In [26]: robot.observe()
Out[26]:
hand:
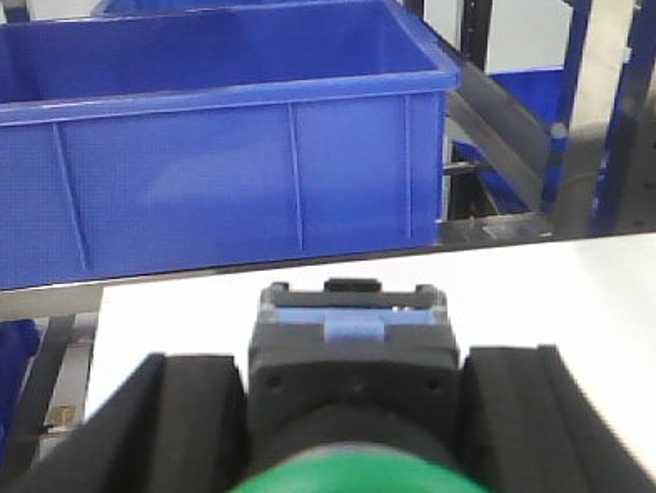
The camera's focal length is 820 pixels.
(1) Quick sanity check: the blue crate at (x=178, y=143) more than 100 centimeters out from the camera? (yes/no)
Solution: No
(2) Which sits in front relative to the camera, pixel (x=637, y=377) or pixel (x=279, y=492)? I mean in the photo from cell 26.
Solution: pixel (x=279, y=492)
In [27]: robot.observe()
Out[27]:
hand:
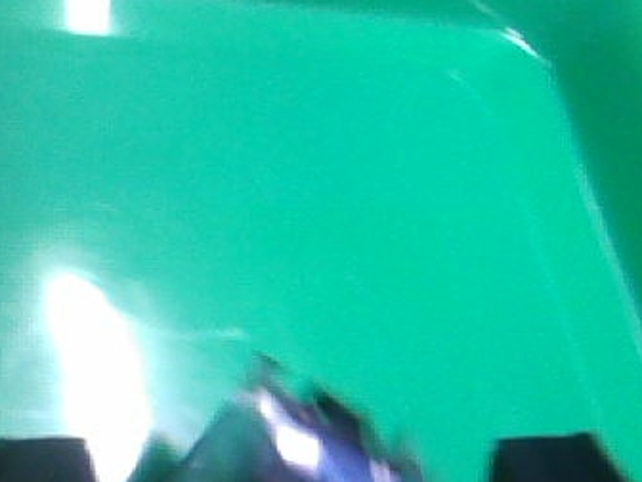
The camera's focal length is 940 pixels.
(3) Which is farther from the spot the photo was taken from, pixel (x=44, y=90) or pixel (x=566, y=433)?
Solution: pixel (x=566, y=433)
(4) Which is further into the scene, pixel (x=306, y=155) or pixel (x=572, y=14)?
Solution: pixel (x=572, y=14)
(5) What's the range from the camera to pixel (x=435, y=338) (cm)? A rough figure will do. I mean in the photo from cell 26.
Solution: 12
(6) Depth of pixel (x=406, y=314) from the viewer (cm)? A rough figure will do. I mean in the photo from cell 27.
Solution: 19
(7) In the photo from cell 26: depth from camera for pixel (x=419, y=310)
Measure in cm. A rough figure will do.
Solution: 13
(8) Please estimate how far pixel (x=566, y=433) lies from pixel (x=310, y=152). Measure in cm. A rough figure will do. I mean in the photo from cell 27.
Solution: 8
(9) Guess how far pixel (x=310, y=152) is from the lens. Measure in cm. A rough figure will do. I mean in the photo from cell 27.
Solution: 20
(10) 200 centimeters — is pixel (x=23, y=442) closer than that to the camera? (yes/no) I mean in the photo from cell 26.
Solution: Yes
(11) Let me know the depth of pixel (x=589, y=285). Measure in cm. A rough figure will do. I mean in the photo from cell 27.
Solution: 22
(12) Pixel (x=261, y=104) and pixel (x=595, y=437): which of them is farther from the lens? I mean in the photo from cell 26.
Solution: pixel (x=261, y=104)
